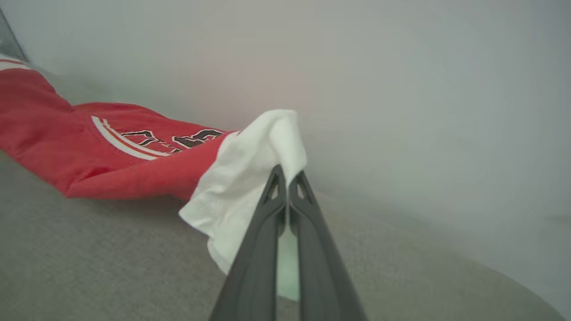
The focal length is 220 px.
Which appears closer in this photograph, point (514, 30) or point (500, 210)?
point (514, 30)

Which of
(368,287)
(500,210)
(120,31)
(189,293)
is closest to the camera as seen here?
(189,293)

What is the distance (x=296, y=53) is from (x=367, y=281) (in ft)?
0.995

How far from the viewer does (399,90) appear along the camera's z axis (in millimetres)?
298

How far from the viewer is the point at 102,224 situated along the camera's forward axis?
0.592ft

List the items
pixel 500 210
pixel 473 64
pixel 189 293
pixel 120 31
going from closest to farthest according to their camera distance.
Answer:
pixel 189 293
pixel 473 64
pixel 500 210
pixel 120 31

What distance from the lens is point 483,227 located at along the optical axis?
1.189ft

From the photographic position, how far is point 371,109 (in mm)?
327

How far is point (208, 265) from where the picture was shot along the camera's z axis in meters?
0.178

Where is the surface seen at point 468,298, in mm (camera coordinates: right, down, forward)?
(197, 150, 220)

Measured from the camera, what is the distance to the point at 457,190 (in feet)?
1.133

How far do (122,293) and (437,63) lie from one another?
392mm

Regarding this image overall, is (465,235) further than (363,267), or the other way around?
(465,235)

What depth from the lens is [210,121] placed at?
0.456 metres

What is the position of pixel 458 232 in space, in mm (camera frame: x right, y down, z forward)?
(319, 136, 386)

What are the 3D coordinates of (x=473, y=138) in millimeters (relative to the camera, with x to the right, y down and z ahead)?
(266, -27, 296)

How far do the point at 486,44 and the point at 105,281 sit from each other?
43.2 centimetres

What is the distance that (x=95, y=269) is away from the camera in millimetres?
154

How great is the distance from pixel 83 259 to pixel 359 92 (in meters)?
0.354

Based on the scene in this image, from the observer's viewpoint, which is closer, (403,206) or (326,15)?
(326,15)

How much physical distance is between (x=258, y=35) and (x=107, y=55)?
384mm

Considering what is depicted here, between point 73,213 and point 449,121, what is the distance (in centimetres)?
44.0

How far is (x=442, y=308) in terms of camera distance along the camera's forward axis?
201 mm
